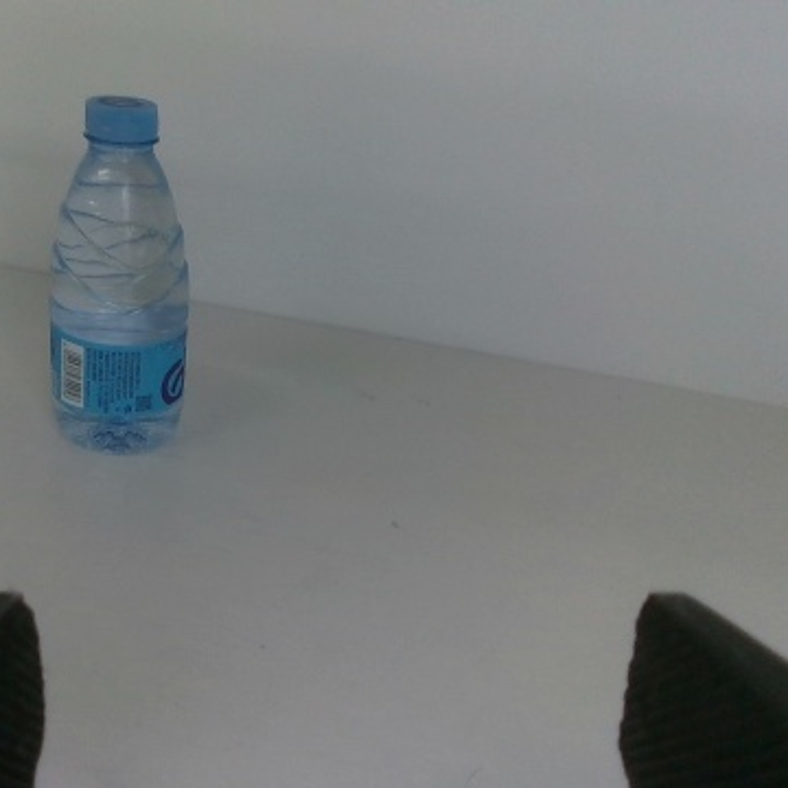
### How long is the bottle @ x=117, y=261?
16.4 cm

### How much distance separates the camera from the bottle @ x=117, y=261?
43.6 cm

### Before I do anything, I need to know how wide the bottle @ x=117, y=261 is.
6.0 cm

